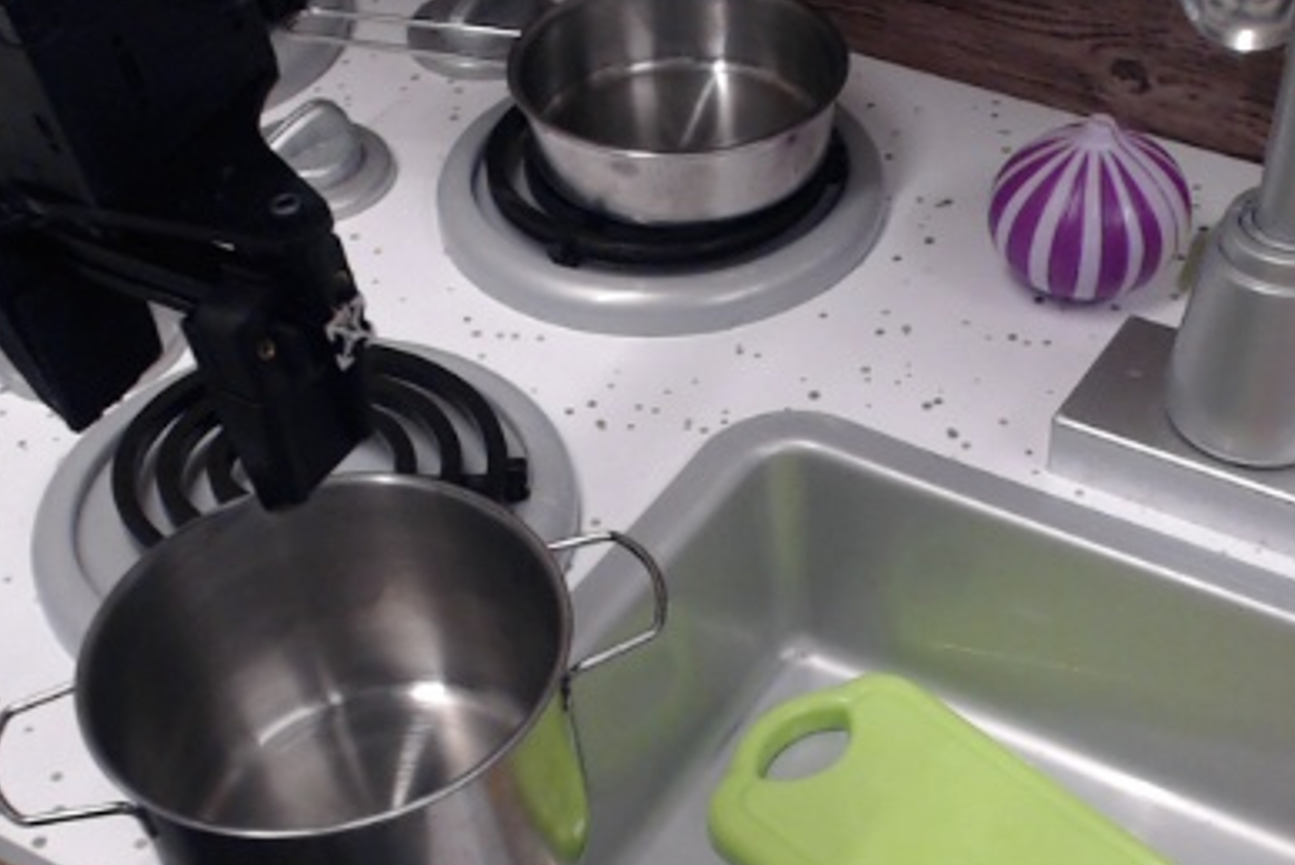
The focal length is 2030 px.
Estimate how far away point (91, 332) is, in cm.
39.8
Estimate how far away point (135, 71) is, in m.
0.33
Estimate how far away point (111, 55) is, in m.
0.33
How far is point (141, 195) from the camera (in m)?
0.34
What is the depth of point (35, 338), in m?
0.39
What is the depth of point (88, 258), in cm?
36.6
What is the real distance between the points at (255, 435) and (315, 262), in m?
0.04
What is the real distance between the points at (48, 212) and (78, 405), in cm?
6.7
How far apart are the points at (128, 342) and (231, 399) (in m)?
0.07
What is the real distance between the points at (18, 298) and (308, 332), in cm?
7.4
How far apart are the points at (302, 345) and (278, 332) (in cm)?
0.4
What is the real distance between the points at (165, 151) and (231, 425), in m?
0.05
